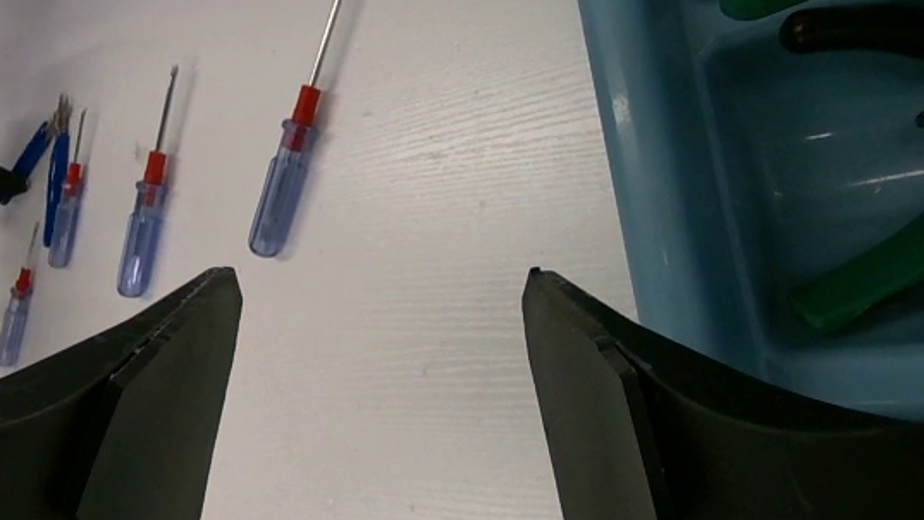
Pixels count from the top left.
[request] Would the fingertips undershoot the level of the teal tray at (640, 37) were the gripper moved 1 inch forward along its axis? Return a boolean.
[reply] true
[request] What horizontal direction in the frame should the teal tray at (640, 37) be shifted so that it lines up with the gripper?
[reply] left
